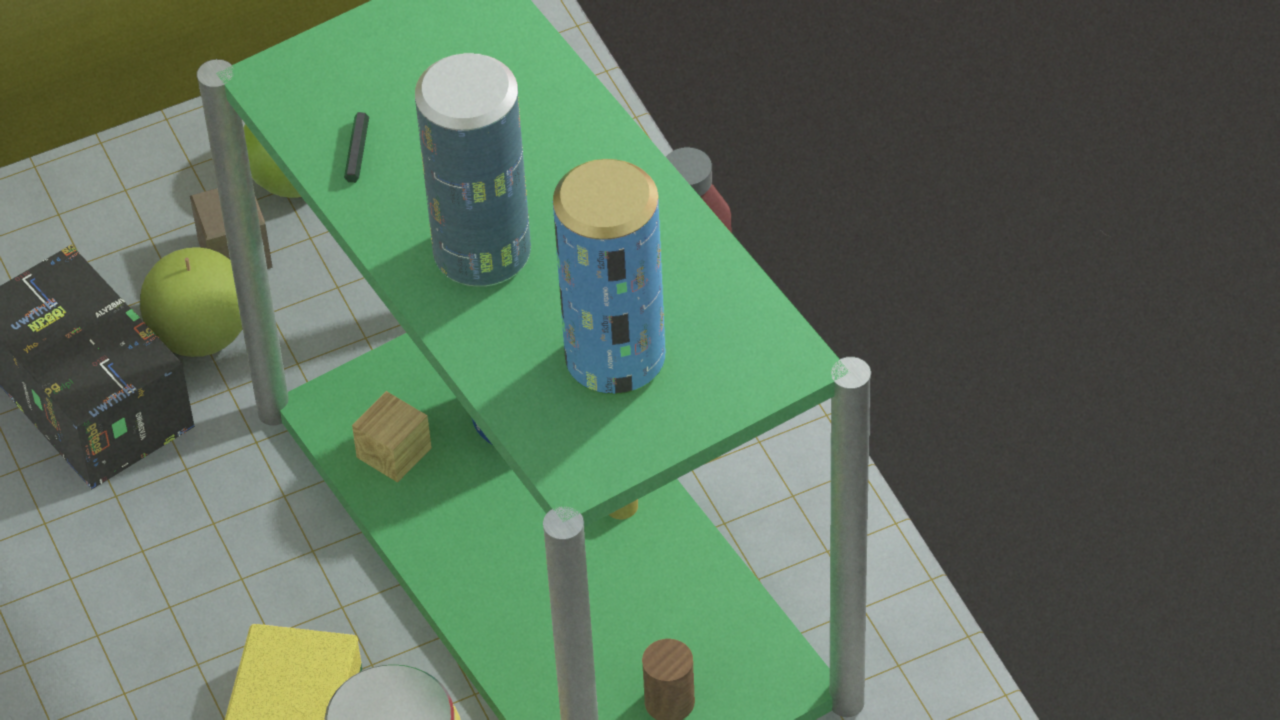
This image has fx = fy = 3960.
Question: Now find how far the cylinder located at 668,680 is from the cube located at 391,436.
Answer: 0.25 m.

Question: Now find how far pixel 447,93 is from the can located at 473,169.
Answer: 0.04 m.

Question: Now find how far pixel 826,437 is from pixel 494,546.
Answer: 0.22 m.

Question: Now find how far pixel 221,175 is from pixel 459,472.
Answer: 0.26 m.

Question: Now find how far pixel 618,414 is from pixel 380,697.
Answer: 0.24 m.

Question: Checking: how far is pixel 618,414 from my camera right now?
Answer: 2.07 m.

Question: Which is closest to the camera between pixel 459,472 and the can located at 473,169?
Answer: The can located at 473,169.

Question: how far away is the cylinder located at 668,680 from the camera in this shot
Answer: 2.27 m.

